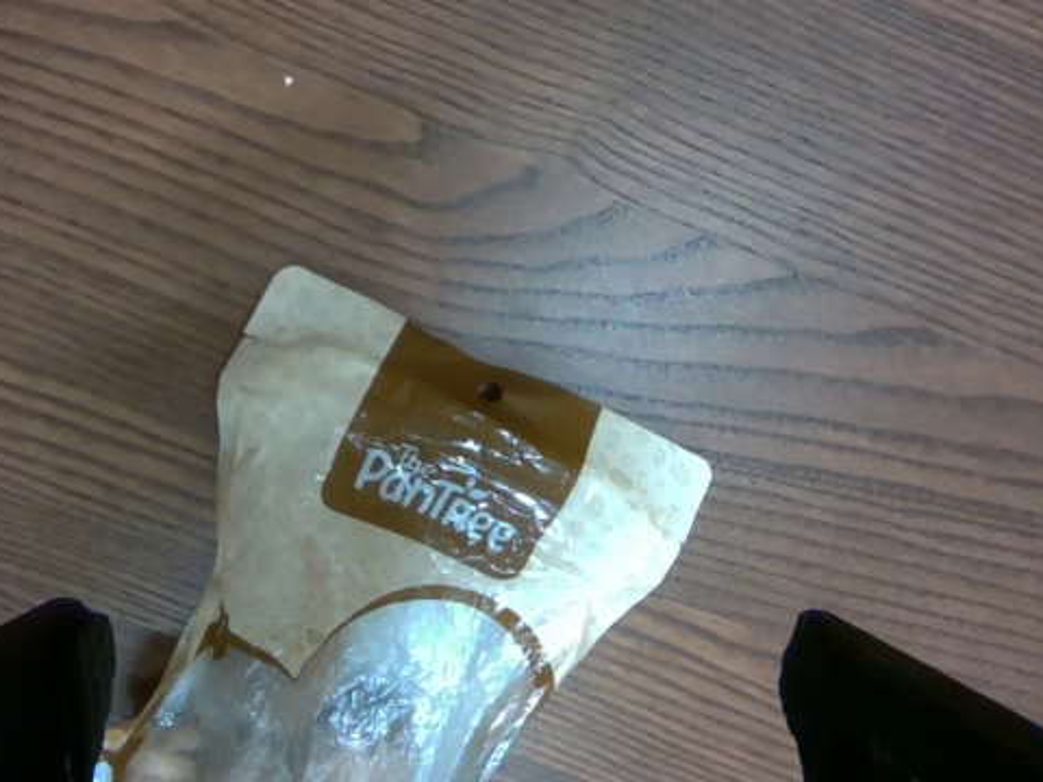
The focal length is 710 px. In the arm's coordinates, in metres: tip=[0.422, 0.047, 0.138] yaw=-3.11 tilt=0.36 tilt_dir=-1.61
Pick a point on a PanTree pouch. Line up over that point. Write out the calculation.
PanTree pouch: at (455, 511)
Where the gripper would land: (428, 465)
Gap right in the picture: about 0.009 m
Gap up in the picture: about -0.014 m
Picture right, in the arm's axes = (cos(yaw), sin(yaw)) = (cos(-3.11), sin(-3.11)) = (-1.000, -0.032)
Picture up, in the arm's axes = (-sin(yaw), cos(yaw)) = (0.032, -1.000)
Move = gap right * picture right + gap up * picture up = 0.009 * (-1.000, -0.032) + (-0.014) * (0.032, -1.000) = (-0.009, 0.014) m
Goal = tip + move = (0.422, 0.047) + (-0.009, 0.014) = (0.413, 0.061) m
Distance to move = sqrt((-0.009)^2 + 0.014^2) = 0.017 m
Already lined up (within 0.02 m)? 0.017 < 0.02, so yes
